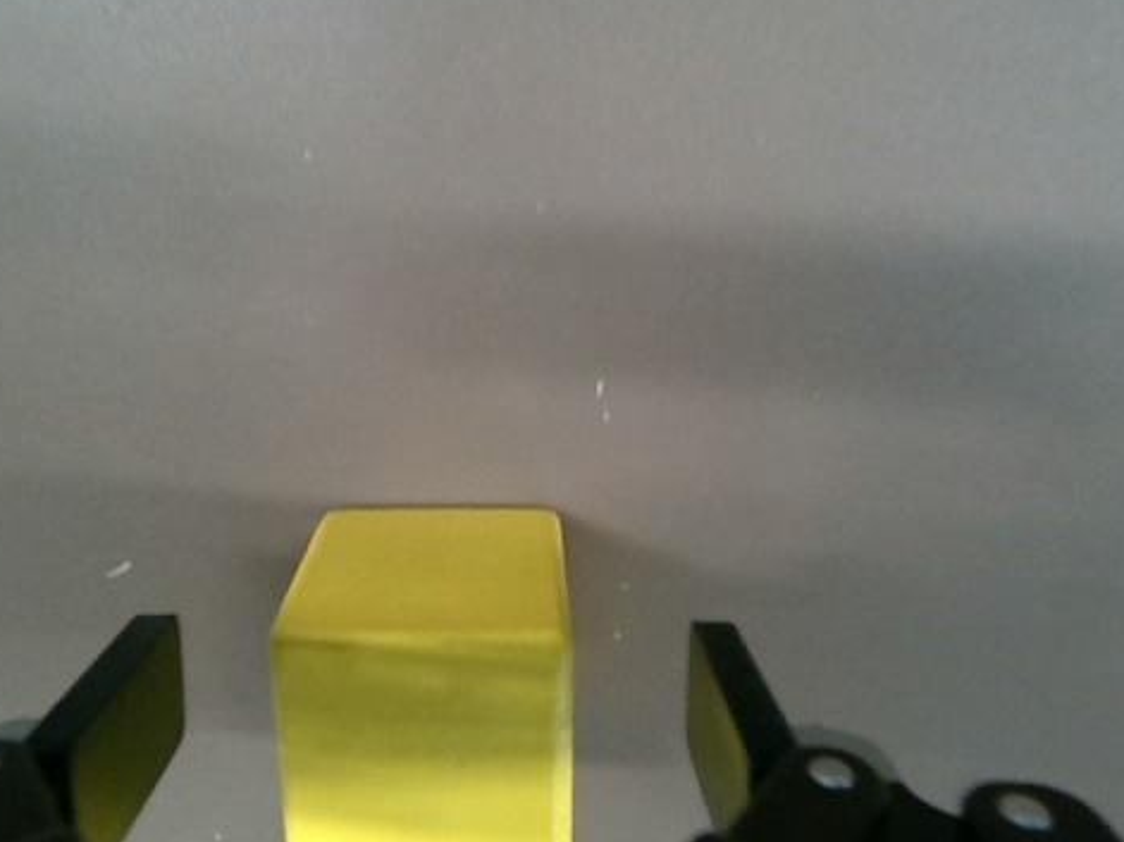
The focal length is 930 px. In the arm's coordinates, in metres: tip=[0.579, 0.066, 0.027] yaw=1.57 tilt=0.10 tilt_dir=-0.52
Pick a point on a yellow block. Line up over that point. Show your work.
Yellow block: at (425, 692)
Where the gripper would land: (444, 649)
Offset right in the image ≈ -0.001 m
Offset up in the image ≈ 0.002 m
Image right, in the arm's axes = (cos(yaw), sin(yaw)) = (cos(1.57), sin(1.57)) = (0.001, 1.000)
Image up, in the arm's axes = (-sin(yaw), cos(yaw)) = (-1.000, 0.001)
Move = offset right × image right + offset up × image up = -0.001 × (0.001, 1.000) + 0.002 × (-1.000, 0.001) = (-0.002, -0.001) m
Goal = tip + move = (0.579, 0.066) + (-0.002, -0.001) = (0.577, 0.065) m
Length of the move = √((-0.002)² + (-0.001)²) = 0.002 m
Lined up before moving (within 0.02 m)? 0.002 < 0.02, so yes
